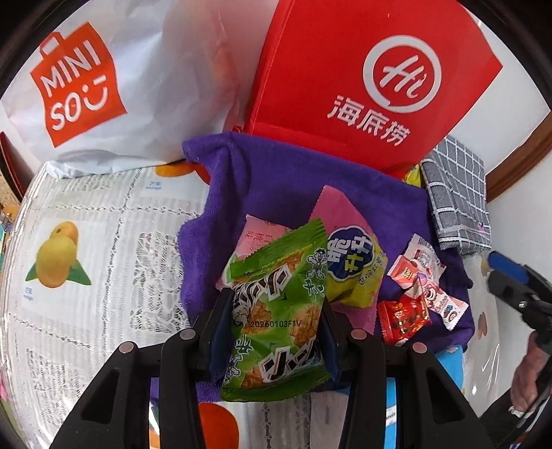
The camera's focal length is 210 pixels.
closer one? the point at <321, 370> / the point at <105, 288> the point at <321, 370>
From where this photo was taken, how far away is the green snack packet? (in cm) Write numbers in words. eight centimetres
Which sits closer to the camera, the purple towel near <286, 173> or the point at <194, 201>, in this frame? the point at <194, 201>
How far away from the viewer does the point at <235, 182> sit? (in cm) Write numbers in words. eighteen centimetres
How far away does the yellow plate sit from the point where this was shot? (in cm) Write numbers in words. not in frame
